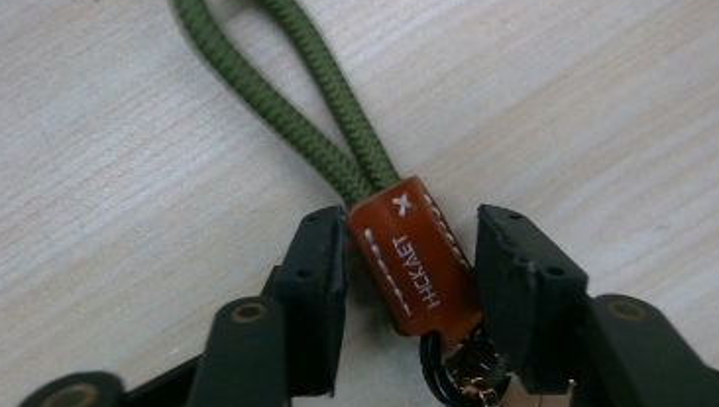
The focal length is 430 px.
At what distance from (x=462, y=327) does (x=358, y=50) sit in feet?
0.232

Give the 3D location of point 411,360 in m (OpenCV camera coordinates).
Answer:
(0.014, 0.042, 0.113)

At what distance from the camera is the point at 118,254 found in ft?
0.349

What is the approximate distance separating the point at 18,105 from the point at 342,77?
76mm

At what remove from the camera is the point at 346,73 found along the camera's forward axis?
10.7cm

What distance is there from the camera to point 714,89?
0.113m

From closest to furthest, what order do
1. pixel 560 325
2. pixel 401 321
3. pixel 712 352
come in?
1. pixel 560 325
2. pixel 401 321
3. pixel 712 352

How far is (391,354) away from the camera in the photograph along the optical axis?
0.112 m

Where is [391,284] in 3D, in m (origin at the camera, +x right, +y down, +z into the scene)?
(0.008, 0.019, 0.100)

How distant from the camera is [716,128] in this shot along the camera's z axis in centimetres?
11.4

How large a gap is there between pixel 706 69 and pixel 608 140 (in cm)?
3.4

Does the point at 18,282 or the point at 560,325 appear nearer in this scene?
the point at 560,325

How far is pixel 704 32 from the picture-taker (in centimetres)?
11.2

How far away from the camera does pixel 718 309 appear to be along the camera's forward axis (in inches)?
4.62

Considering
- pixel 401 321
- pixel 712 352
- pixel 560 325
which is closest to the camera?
pixel 560 325

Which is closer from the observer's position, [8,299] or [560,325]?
[560,325]

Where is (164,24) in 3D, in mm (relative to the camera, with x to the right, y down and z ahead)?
(-47, -43, 104)

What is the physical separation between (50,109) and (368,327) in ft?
0.307

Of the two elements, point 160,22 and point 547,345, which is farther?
point 160,22

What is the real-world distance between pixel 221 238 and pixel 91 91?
46mm

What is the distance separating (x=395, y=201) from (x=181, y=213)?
0.053 m

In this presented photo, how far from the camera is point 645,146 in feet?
0.372

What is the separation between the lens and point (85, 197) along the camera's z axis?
105mm
